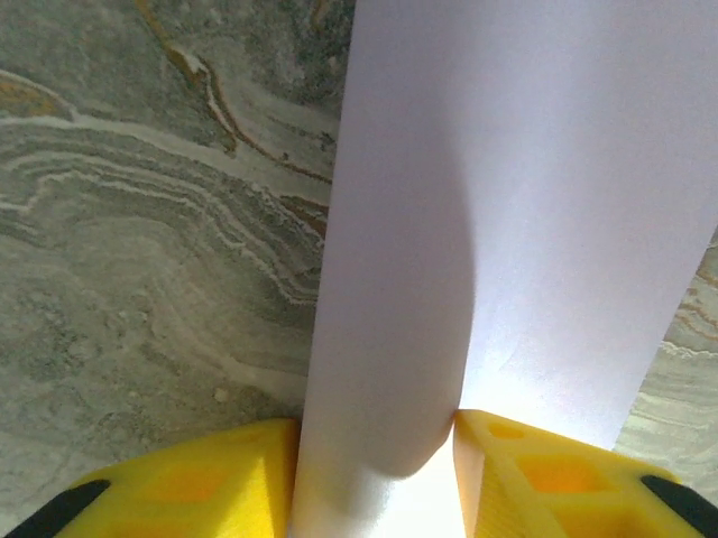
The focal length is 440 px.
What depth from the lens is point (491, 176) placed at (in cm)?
7.8

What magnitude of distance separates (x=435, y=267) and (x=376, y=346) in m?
0.019

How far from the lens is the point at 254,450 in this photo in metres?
0.072

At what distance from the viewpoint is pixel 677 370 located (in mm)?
119

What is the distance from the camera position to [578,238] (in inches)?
3.54

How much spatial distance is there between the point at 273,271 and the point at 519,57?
5.4 cm

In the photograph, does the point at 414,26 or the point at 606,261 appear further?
the point at 606,261

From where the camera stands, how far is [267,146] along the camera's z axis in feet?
0.216

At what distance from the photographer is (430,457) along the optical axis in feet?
0.314

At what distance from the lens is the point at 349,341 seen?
8.3 centimetres

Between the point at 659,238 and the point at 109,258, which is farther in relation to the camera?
the point at 659,238

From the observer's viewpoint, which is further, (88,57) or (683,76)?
(683,76)

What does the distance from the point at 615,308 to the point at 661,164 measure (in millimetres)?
34

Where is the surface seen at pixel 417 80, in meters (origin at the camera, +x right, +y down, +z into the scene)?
(0.008, -0.029, 0.068)

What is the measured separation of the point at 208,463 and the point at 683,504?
6.7 centimetres

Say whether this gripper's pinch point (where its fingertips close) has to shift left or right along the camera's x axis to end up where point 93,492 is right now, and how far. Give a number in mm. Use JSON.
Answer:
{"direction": "left", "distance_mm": 39}

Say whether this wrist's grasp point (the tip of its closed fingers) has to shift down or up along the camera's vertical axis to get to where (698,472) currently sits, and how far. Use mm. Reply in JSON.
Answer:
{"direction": "down", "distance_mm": 33}

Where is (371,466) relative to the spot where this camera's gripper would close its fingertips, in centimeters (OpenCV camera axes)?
(0.0, 0.5, -0.4)

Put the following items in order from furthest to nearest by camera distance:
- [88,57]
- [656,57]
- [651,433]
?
[651,433] → [656,57] → [88,57]

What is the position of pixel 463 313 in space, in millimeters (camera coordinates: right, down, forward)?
(20, 9, 89)

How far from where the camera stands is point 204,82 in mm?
60

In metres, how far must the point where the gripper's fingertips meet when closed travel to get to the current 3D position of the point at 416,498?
0.020

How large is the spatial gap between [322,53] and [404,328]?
4.9cm

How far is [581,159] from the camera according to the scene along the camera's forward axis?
8.2 centimetres

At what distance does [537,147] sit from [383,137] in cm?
3.0

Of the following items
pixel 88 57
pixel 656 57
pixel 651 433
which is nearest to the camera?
pixel 88 57

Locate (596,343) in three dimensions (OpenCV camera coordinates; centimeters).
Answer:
(5.6, 1.8, 10.5)
